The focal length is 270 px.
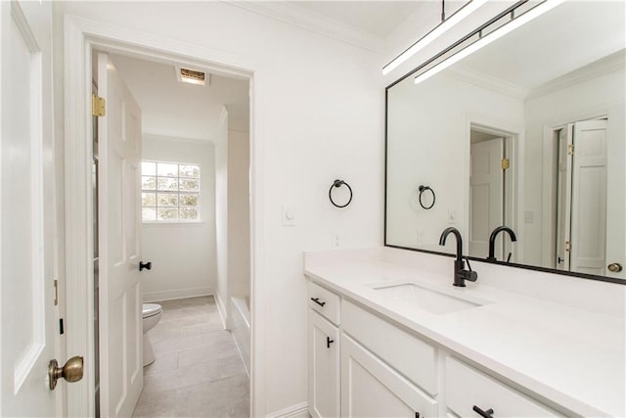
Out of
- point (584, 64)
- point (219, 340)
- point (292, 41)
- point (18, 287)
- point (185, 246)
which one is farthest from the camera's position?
point (185, 246)

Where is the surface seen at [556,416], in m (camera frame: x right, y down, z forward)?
(0.51, 0.43, 0.55)

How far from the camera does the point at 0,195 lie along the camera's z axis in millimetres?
351

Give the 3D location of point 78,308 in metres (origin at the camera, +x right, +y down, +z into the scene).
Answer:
(-1.05, 0.45, 1.19)

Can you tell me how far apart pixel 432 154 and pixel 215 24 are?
56.9 inches

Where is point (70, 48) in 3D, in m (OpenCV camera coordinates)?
(-1.07, -0.71, 1.17)

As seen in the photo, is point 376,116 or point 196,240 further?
point 196,240

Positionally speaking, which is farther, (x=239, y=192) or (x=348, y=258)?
(x=239, y=192)

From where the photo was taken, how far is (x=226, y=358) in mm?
2357

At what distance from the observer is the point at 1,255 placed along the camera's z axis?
0.35 meters

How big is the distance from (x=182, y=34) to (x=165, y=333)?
281 cm

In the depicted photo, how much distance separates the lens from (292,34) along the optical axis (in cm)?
163

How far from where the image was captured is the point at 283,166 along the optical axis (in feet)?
5.24

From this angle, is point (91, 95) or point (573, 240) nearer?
point (573, 240)

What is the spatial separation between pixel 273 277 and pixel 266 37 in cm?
142

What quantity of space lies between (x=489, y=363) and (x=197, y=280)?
4.25m

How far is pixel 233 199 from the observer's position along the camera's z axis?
3.19 metres

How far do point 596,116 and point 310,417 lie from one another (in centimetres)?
201

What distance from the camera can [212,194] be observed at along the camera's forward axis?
14.1ft

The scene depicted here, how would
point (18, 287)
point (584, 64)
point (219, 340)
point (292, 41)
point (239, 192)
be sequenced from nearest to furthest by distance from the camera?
point (18, 287), point (584, 64), point (292, 41), point (219, 340), point (239, 192)

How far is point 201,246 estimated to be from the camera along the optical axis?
4.22m

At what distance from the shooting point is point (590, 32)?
97cm

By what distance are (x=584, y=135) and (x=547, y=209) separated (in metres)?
0.29
